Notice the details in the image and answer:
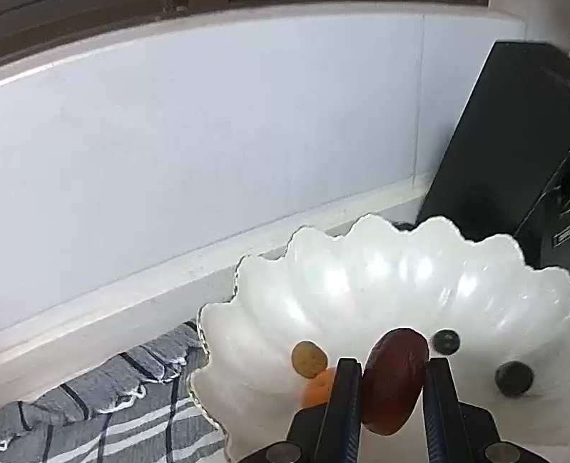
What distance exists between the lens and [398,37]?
388 mm

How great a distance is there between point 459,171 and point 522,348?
6.93 inches

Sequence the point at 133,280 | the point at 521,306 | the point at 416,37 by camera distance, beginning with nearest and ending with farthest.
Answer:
the point at 521,306 < the point at 133,280 < the point at 416,37

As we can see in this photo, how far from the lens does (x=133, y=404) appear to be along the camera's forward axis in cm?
31.8

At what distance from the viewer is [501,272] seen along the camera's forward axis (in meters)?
0.34

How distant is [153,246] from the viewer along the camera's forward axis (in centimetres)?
36.7

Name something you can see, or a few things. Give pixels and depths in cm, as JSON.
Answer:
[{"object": "checked cloth", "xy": [62, 460], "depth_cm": 27.4}, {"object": "olive-like fruit", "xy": [309, 357], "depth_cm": 30.8}]

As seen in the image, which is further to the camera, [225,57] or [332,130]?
[332,130]

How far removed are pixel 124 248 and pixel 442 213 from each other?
11.99 inches

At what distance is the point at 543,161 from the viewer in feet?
0.97

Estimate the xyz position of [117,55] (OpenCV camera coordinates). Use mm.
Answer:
(-127, -125, 285)

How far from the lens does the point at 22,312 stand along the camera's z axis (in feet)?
1.06

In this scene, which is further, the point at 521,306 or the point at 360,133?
the point at 360,133

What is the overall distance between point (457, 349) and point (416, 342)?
0.23m

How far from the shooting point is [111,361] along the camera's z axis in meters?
0.35

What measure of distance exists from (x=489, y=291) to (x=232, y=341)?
8.38 inches

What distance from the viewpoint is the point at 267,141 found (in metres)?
0.38

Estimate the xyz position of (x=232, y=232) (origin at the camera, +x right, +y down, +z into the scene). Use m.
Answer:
(-0.049, 0.001, 0.401)
